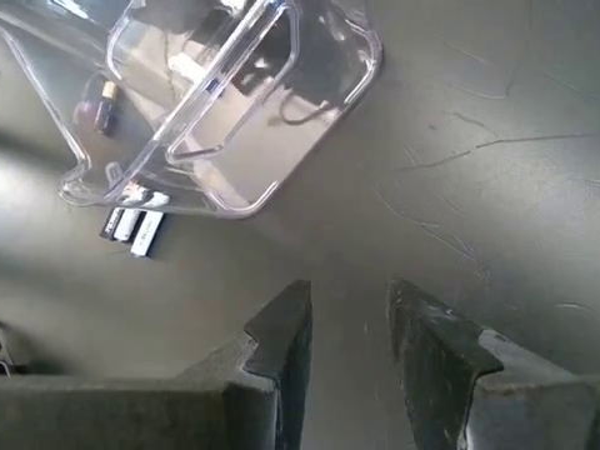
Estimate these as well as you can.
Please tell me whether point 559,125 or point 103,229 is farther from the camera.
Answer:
point 103,229
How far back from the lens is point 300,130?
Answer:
25.1 cm
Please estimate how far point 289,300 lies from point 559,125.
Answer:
16.9 cm
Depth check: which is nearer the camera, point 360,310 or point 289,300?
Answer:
point 289,300
